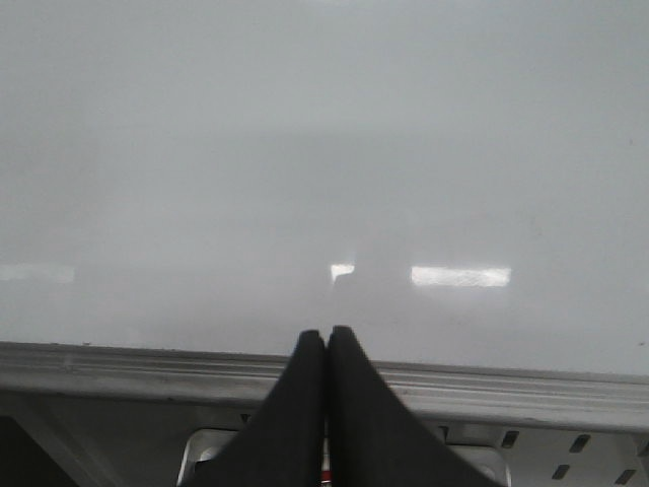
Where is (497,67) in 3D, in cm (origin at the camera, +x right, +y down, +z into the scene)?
(6.1, -6.0, 18.0)

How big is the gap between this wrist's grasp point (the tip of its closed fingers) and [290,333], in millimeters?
76

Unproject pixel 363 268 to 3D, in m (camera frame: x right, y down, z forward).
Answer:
(0.013, 0.013, 0.187)

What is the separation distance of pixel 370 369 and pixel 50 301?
16.7 cm

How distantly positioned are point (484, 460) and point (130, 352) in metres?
0.229

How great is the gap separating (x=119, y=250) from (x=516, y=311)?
15.4 cm

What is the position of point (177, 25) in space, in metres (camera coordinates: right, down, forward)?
(-0.059, -0.081, 0.197)

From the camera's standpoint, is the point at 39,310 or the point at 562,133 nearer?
the point at 562,133

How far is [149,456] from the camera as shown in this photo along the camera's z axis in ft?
1.172

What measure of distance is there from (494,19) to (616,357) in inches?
5.00

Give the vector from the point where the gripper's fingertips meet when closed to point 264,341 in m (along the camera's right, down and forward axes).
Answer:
(-0.026, 0.010, 0.075)

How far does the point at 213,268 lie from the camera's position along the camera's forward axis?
0.195 meters

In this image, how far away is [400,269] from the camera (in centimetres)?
18.5

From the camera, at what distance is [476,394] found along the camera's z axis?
0.180 meters

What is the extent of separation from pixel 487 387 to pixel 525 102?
0.103m

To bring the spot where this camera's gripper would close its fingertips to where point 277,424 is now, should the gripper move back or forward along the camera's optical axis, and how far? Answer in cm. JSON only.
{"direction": "back", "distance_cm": 4.2}

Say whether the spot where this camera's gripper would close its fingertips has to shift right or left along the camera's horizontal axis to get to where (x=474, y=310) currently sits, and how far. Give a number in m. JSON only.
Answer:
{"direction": "right", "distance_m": 0.052}

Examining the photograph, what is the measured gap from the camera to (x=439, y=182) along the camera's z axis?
183 mm

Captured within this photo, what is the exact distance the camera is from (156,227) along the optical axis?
7.78 inches

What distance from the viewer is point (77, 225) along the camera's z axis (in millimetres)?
202

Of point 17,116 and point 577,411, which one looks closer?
point 577,411

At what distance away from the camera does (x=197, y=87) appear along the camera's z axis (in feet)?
0.642

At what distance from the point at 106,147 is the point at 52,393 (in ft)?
0.326

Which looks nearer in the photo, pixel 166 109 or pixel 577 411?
pixel 577 411

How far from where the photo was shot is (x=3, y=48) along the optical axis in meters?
0.207
